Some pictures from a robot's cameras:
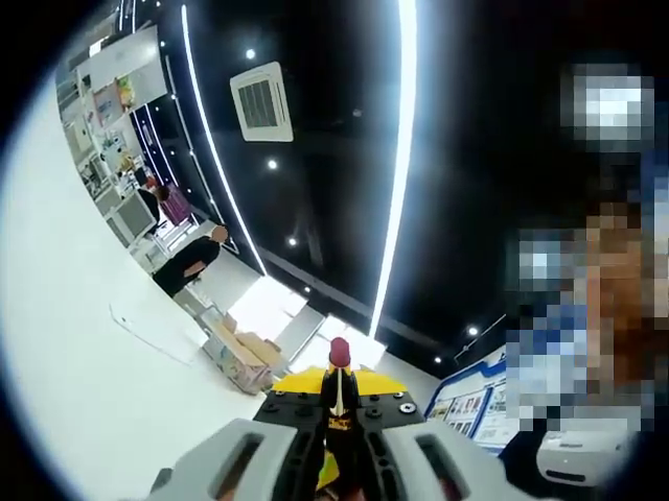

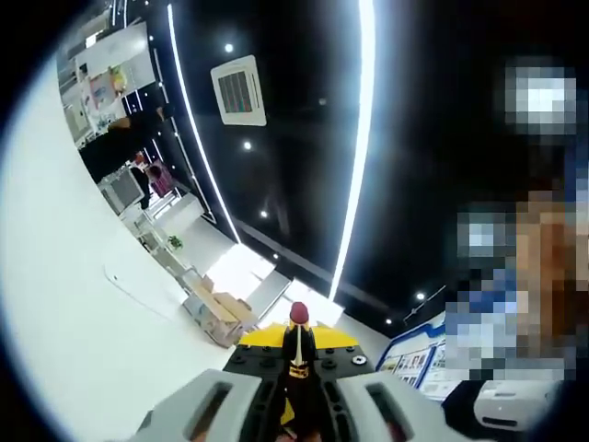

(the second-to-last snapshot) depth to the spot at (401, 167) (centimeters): 170
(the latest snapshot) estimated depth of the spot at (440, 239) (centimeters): 206
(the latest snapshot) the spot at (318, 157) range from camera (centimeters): 240
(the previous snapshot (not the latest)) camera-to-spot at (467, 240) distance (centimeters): 224
